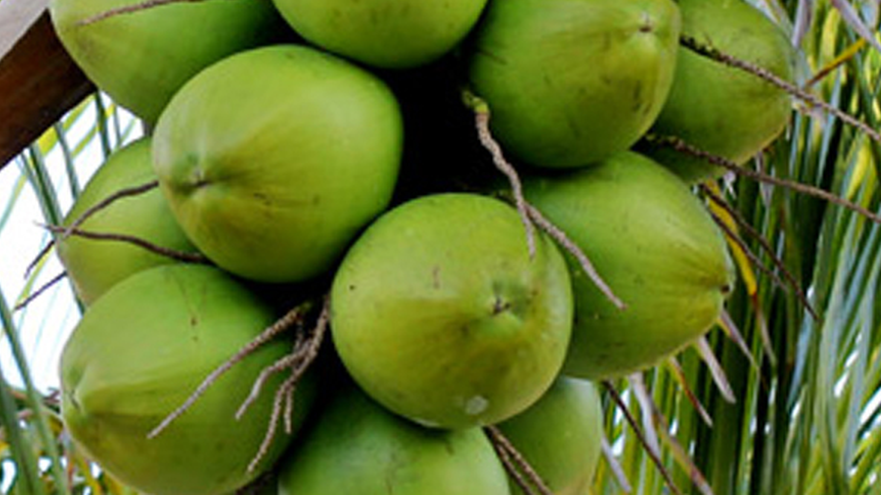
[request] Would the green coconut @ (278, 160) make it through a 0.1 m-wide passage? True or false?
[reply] False.
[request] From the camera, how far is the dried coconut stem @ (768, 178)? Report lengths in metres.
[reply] Around 2.64 m.
